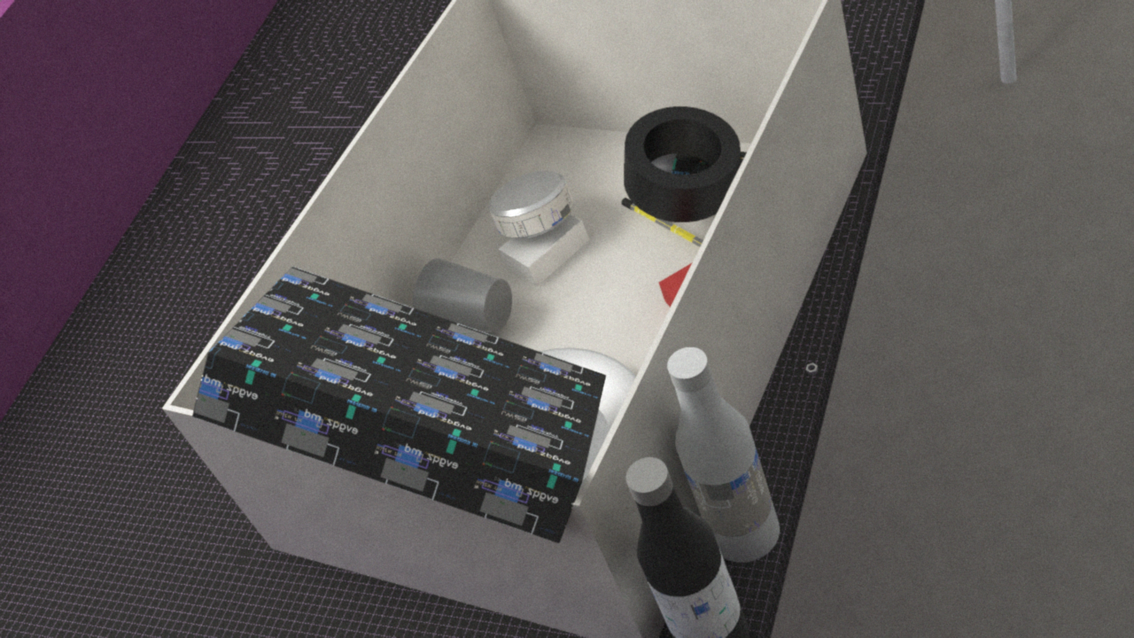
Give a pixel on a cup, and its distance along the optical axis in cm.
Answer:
(463,296), 141.8 cm

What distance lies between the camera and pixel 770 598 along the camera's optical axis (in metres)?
1.180

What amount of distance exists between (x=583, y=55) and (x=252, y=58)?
59.5cm

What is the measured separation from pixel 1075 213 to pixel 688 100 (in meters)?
1.165

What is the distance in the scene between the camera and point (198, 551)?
1385 millimetres

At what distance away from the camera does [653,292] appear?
1440mm

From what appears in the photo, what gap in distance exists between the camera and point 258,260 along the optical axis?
1.652 metres

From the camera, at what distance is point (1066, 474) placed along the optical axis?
211.5 cm

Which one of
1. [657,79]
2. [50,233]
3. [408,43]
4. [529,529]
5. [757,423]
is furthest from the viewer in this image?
[408,43]

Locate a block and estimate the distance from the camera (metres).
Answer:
[544,250], 1.480 metres

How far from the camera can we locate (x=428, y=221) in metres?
1.505

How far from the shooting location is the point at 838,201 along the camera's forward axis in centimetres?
143.3

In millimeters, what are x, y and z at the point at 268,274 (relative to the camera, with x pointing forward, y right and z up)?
(1293, -269, 40)

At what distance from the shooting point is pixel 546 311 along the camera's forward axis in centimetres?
146.5

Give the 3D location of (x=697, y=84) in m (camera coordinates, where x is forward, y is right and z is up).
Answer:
(1.511, 0.138, 0.247)

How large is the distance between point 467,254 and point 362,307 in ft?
1.278

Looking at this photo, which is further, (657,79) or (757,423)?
(657,79)

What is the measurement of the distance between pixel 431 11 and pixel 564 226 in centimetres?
53.6

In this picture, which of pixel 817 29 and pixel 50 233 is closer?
pixel 817 29
